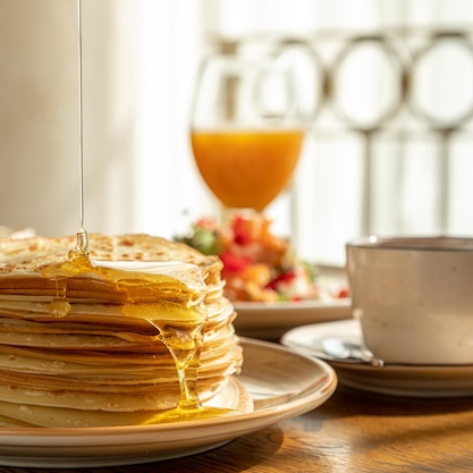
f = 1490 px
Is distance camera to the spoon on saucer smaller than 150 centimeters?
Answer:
Yes
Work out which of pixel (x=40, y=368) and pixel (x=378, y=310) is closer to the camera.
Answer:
pixel (x=40, y=368)
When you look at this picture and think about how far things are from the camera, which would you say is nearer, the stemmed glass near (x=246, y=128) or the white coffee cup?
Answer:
white coffee cup
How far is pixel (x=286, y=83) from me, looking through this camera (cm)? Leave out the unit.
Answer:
110.4
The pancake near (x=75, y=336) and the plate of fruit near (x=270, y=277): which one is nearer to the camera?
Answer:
pancake
